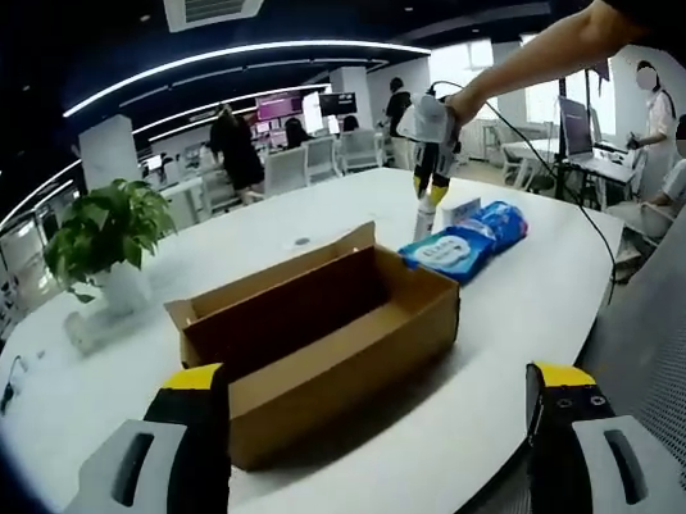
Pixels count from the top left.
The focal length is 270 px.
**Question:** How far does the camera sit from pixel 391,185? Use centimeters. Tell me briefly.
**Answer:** 100.6 centimeters, roughly.

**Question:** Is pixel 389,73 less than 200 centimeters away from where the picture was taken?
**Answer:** no

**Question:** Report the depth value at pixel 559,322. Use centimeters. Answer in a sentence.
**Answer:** The camera is 27.3 centimeters from pixel 559,322.

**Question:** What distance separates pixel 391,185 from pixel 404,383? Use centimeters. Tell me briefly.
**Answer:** Roughly 85.6 centimeters in a straight line.

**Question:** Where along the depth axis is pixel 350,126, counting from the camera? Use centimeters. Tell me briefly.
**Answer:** About 350.1 centimeters from the camera.

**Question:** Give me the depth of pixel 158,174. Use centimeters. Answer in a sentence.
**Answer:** That's 448.2 centimeters.

